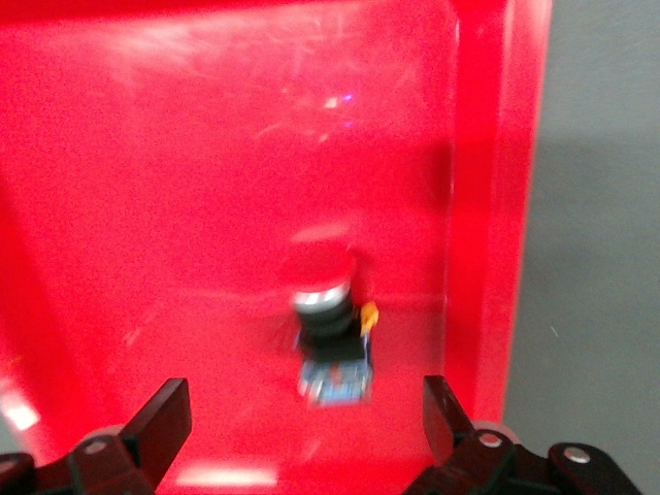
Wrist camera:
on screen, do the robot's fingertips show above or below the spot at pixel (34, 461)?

above

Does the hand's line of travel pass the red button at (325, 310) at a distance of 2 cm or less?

no

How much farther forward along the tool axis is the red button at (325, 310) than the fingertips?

2.2 cm

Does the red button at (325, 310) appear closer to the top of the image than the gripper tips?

yes

